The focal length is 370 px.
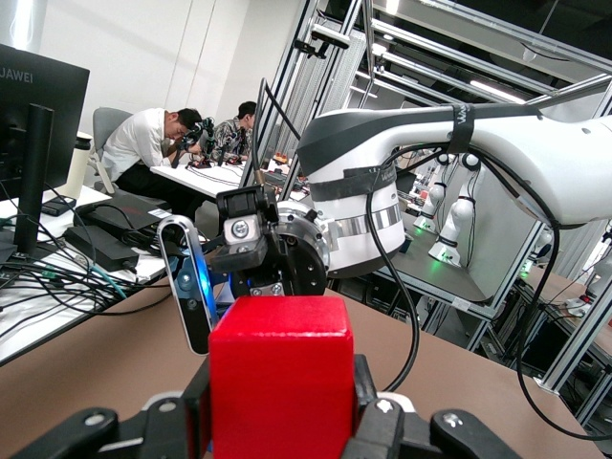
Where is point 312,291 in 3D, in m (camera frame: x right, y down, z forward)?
(0.003, 0.048, 0.308)

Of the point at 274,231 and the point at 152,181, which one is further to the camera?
the point at 152,181

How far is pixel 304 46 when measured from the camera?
1.161 m

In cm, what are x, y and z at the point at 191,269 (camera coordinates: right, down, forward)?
(-7.4, 2.3, 23.5)

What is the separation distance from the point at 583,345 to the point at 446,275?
97.6 centimetres

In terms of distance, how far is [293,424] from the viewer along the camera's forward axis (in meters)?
0.121

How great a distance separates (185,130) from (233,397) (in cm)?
257.3

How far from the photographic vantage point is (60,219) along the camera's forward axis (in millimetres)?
1024

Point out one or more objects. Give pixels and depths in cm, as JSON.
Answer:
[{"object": "block", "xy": [280, 383], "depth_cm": 11.9}]

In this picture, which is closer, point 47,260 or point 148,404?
point 148,404

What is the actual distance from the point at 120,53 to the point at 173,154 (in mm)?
1103

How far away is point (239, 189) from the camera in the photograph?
269 mm

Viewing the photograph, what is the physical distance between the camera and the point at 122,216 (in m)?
1.049

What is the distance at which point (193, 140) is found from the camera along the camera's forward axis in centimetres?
242.1

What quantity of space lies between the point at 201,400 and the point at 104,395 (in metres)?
0.554

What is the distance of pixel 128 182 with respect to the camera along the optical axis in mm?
2344

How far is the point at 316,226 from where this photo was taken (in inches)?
14.60

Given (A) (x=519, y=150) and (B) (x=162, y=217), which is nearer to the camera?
(A) (x=519, y=150)
